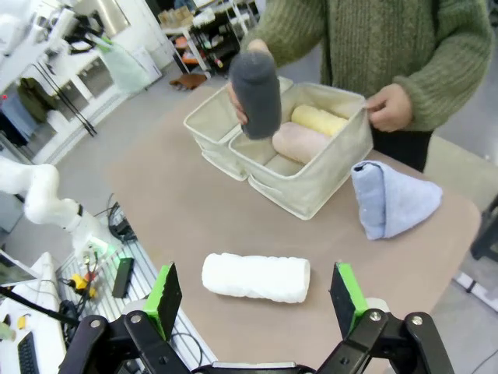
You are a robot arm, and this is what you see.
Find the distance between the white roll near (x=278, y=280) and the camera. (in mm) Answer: Estimated at 475 mm.
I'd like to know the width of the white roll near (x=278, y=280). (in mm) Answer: I'd put it at 82 mm.
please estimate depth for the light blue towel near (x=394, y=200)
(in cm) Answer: I'd estimate 44.5 cm.
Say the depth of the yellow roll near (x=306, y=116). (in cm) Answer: The depth is 69.6 cm.
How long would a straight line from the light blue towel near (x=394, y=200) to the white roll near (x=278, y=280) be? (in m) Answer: That's roughly 0.246 m.
